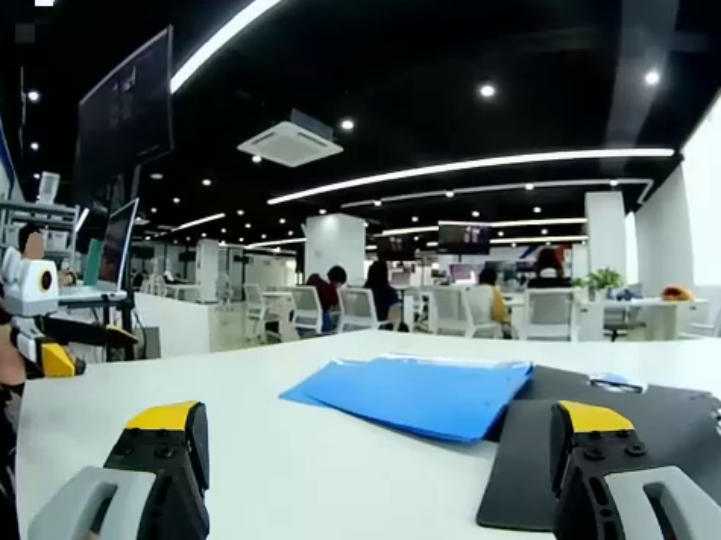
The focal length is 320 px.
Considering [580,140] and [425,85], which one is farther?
[580,140]

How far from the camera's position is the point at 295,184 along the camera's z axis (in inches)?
215.53

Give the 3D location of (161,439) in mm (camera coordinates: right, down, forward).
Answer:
(-59, 50, 72)

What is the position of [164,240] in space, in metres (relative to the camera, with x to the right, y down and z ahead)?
(-3.845, -0.565, 5.424)

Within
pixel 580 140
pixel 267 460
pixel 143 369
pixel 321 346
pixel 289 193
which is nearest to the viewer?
pixel 267 460

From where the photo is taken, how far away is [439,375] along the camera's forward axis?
0.51 metres

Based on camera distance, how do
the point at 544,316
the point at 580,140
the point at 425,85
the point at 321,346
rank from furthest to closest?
the point at 580,140, the point at 425,85, the point at 544,316, the point at 321,346

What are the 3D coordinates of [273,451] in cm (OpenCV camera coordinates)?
(-10.1, 21.0, 31.9)

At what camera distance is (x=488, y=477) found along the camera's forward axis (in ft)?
0.84

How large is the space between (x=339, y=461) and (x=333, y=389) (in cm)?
22.2

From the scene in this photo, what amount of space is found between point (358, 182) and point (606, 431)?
5.28 meters

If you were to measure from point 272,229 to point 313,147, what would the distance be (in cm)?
222.4

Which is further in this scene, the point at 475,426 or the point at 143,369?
the point at 143,369

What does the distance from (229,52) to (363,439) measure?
326.2 centimetres

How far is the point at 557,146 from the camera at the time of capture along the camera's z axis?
3.94 meters

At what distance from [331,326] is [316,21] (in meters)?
3.25

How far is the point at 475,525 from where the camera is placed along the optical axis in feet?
0.61

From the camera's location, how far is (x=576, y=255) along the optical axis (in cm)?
573.3

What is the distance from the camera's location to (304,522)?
19.8 centimetres

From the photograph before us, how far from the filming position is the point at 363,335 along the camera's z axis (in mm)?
1167

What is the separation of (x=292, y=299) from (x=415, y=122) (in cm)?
287.0

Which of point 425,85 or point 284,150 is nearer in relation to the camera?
point 425,85

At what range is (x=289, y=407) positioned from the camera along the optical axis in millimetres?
462
